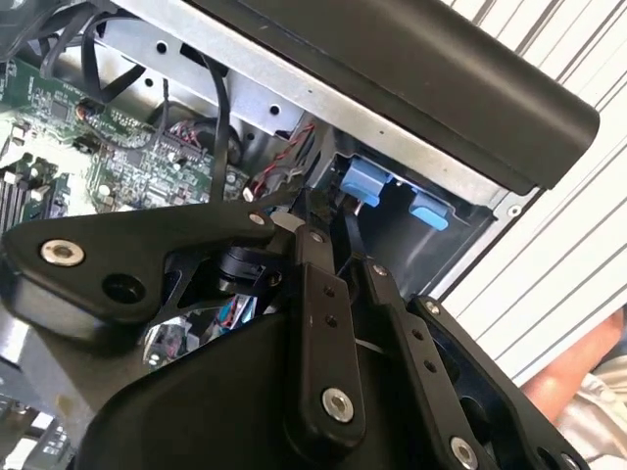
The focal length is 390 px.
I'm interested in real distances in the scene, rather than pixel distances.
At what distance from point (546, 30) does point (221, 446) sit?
326 millimetres

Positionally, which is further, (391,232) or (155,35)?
(391,232)

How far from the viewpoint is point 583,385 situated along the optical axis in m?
0.591

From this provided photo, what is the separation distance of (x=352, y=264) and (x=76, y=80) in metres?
0.261

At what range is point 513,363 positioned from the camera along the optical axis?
0.439 m

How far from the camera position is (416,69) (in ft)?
0.405

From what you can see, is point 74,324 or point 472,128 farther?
point 472,128

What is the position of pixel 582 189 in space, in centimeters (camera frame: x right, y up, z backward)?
(23.0, 3.9, -32.7)

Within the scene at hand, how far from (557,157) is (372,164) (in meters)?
0.066

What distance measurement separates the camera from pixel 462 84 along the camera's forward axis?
126 millimetres

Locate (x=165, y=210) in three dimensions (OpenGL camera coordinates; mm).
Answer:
(-35, 6, -92)

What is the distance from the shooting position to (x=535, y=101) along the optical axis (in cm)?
13.0

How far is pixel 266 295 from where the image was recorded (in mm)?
110

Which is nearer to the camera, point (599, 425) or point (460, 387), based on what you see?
point (460, 387)

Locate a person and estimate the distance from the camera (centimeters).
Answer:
(588, 382), 59.1 centimeters

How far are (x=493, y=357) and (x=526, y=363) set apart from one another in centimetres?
4.3

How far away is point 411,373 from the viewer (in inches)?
3.12

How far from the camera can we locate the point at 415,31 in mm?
119
